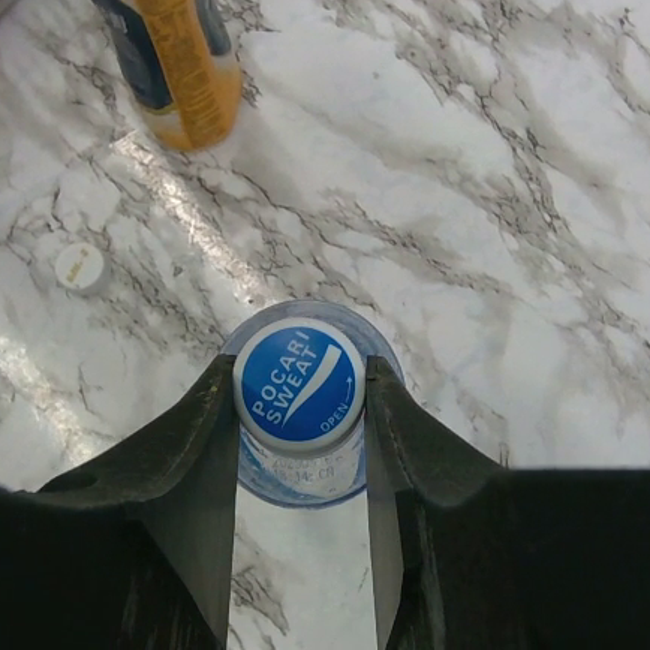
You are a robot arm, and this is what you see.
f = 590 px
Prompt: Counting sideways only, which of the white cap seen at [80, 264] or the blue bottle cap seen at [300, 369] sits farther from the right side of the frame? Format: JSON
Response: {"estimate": "the white cap"}

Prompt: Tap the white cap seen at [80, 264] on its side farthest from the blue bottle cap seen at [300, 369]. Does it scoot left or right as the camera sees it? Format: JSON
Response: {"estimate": "right"}

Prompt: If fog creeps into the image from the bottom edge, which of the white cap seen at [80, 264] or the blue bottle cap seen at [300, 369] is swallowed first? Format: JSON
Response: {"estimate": "the blue bottle cap"}

